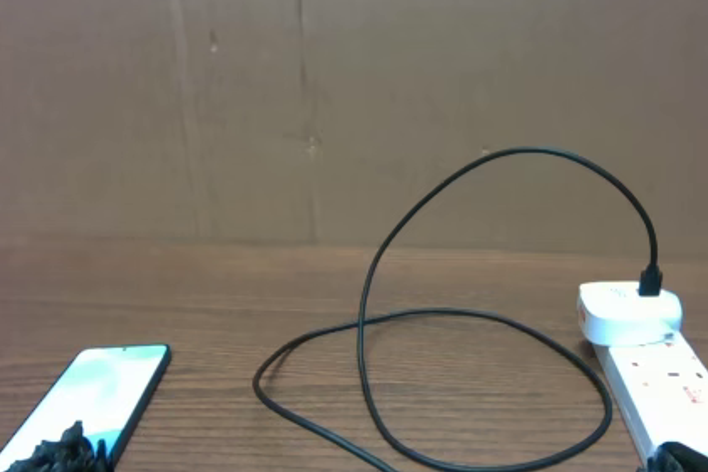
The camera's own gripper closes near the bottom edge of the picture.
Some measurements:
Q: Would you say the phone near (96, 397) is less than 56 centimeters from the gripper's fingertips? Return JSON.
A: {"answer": true}
